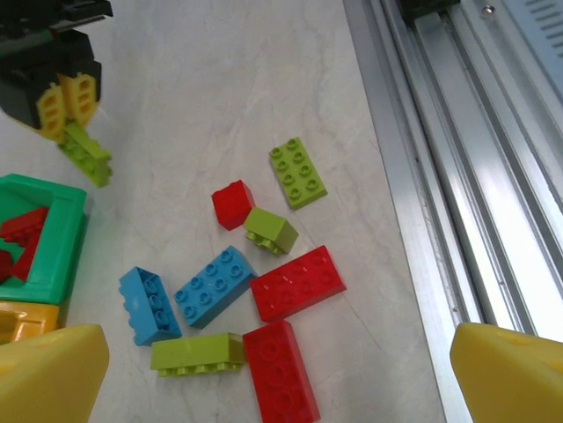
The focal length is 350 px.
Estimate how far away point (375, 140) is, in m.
0.29
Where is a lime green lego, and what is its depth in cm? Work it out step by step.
Position in the image: (300, 180)
Opposite edges: (280, 181), (313, 164)
Size in pixels = √((313 - 280)² + (181 - 164)²) = 37 px
Actual size ≈ 3.1 cm
Distance from the camera = focal length × actual size / size in pixels = 350 × 3.1 / 37 = 29.3 cm
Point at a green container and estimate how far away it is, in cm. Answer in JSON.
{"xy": [24, 194], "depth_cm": 35.3}
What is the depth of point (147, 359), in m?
0.29
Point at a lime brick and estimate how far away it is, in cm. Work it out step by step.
Position in the image: (270, 231)
Opposite edges: (247, 219), (293, 243)
Size in pixels = √((293 - 247)² + (243 - 219)²) = 52 px
Actual size ≈ 4.1 cm
Distance from the camera = focal length × actual size / size in pixels = 350 × 4.1 / 52 = 27.6 cm
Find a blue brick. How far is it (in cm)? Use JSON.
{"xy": [153, 322], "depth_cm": 26.3}
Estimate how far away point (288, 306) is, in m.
0.24
